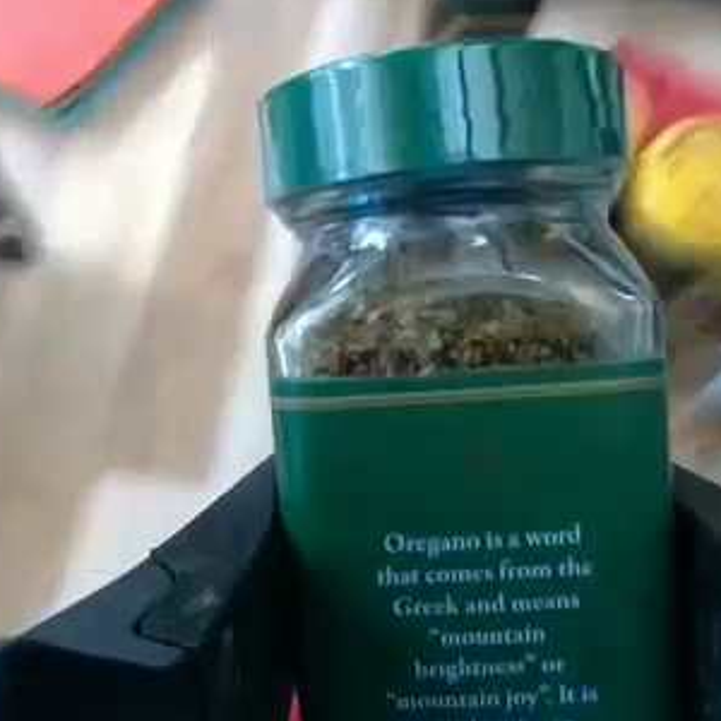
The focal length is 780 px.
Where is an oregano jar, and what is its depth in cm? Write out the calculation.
Pixel: (465, 373)
Edge pixels: (273, 421), (666, 405)
Span in the image = sqrt((666 - 273)^2 + (421 - 405)^2) = 393 px
Real span ≈ 4.2 cm
Depth = focal length * real span / span in the image = 780 * 4.2 / 393 = 8.3 cm
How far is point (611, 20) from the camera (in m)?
0.435
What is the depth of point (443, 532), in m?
0.078
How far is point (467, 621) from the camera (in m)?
0.078
